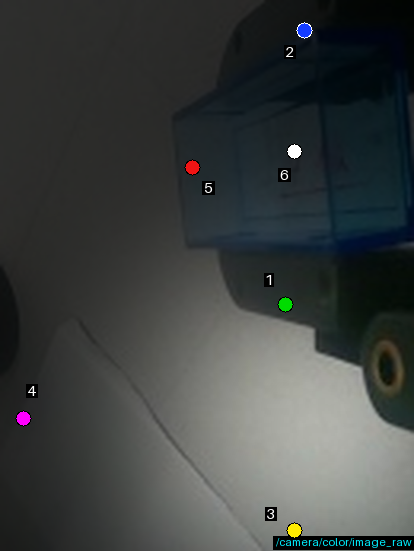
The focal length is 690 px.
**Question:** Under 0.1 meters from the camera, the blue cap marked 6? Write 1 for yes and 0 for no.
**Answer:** 1

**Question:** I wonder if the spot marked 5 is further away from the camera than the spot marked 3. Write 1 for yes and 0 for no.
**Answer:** 0

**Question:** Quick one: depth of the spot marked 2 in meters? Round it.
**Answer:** About 0.08 meters.

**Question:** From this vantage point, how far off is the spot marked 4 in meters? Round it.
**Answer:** About 0.32 meters from the camera.

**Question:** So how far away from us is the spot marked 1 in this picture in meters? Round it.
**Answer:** Estimated at 0.09 meters.

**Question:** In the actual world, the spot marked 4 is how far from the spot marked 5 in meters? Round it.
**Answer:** It comes to 0.22 meters.

